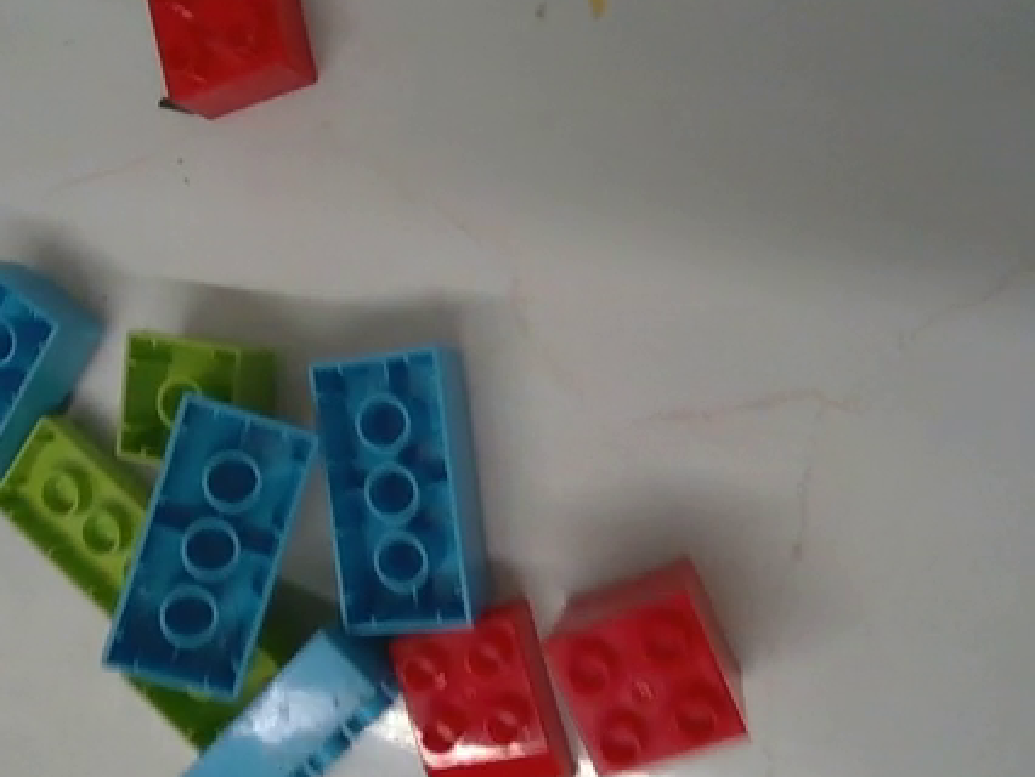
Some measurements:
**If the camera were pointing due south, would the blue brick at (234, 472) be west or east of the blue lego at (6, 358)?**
west

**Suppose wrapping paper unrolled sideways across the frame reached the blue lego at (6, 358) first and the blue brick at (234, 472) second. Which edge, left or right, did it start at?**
left

